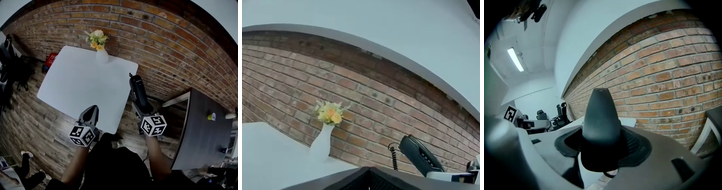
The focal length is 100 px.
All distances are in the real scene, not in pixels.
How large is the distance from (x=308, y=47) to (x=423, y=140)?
99.3 cm

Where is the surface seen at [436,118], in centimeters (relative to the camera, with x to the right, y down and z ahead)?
(51.1, 13.8, 55.2)

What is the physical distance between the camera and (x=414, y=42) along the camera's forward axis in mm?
507

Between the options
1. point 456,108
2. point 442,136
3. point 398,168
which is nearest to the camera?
point 398,168

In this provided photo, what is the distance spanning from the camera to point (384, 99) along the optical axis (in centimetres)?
57.1

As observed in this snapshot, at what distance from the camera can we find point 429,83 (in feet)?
1.977

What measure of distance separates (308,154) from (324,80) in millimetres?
429

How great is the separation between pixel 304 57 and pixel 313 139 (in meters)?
0.533

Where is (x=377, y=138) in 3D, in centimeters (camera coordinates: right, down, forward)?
(9.7, 24.6, 51.9)

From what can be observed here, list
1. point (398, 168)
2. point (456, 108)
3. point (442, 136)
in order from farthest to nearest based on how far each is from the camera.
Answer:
point (456, 108), point (442, 136), point (398, 168)

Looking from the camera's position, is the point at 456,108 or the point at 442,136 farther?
the point at 456,108

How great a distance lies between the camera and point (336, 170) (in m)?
0.386

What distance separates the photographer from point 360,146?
50.5 centimetres

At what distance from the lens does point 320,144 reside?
1.340ft

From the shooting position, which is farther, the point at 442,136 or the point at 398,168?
the point at 442,136

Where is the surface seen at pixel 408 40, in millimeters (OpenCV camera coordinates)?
(255, -315, 507)

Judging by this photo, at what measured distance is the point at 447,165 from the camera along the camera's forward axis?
472 mm

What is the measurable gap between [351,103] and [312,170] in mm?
390

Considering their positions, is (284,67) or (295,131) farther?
(284,67)

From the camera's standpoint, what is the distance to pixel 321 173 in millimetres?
324

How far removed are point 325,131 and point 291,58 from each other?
0.566 meters

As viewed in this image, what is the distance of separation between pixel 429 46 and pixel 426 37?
0.230ft

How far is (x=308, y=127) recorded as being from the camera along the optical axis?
1.713 feet
